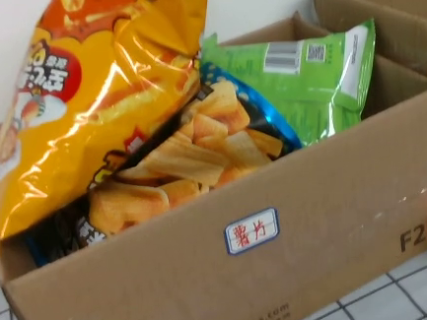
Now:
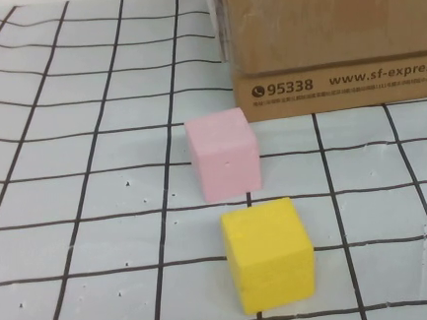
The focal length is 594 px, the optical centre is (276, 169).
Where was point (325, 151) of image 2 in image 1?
out of view
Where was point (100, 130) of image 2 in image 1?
out of view
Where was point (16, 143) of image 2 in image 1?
out of view
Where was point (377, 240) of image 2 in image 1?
out of view
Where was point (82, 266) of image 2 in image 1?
out of view
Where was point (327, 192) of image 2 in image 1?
out of view
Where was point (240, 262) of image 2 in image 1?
out of view
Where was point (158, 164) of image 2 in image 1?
out of view
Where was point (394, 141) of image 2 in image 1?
out of view
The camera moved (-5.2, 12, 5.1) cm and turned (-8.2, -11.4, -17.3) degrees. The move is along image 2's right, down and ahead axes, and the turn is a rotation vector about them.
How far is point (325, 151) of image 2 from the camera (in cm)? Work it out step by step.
Match in image 1: out of view, so can't triangulate
Estimated depth ≈ 37.2 cm
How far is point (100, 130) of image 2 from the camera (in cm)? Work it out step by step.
Match in image 1: out of view, so can't triangulate
Estimated depth ≈ 40.0 cm
